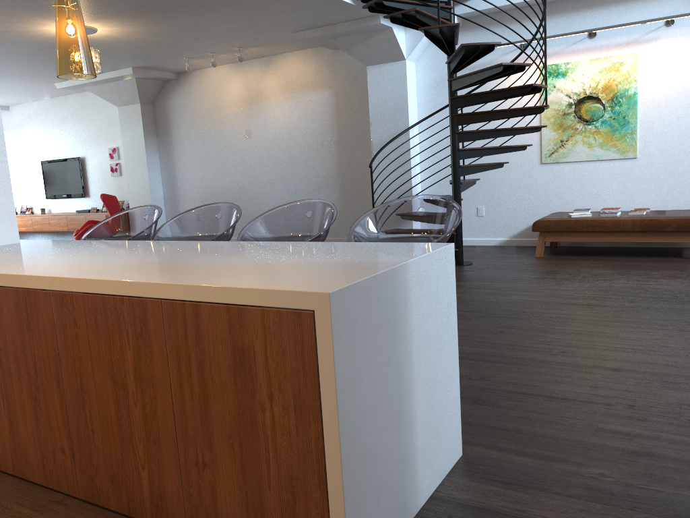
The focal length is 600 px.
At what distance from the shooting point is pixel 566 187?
7.52m

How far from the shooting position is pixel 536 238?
307 inches

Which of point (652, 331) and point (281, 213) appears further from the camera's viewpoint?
point (652, 331)

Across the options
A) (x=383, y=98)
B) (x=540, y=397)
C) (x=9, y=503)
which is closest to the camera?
(x=9, y=503)

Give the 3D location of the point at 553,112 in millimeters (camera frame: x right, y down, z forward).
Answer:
(2596, -1816, 7439)

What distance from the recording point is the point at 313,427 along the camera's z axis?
5.29ft

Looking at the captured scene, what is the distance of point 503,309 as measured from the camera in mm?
4647

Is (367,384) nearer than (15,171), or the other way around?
(367,384)

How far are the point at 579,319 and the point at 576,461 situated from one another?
212 centimetres

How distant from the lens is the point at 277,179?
32.0 feet

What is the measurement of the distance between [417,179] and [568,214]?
2228 millimetres

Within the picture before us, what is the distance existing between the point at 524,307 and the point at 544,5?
3379 mm

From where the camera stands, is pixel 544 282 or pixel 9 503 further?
pixel 544 282

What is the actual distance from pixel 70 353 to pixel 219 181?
336 inches

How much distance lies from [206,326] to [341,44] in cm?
708

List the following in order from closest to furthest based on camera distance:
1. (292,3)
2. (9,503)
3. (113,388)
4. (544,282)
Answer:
(113,388) < (9,503) < (544,282) < (292,3)

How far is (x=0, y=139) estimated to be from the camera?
3399mm

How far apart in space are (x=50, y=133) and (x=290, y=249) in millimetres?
12076

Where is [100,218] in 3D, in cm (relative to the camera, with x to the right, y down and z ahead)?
(-469, -78, 1147)

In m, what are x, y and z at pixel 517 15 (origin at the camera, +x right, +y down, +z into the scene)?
(2.16, -3.05, 7.48)

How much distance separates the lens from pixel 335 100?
899 cm

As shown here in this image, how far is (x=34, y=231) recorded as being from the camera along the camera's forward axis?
497 inches

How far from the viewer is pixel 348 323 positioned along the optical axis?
160 centimetres
